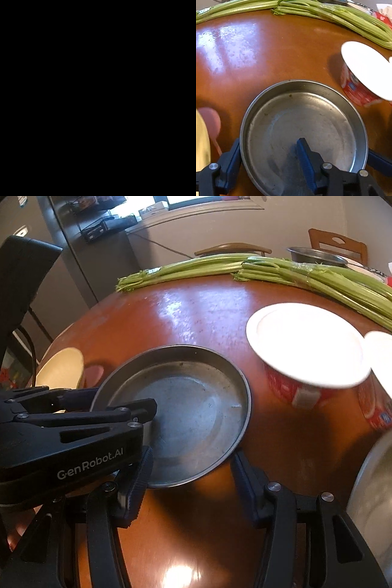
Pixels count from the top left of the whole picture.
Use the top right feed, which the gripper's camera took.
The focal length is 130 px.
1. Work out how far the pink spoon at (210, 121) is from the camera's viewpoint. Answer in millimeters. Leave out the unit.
135
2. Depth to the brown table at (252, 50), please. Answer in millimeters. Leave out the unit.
216
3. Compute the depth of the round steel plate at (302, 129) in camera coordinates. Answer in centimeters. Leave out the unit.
13.6
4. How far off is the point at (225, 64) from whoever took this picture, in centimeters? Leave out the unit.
19.1
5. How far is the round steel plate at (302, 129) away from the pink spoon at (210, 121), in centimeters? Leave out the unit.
11.4
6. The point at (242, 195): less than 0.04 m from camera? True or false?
False.
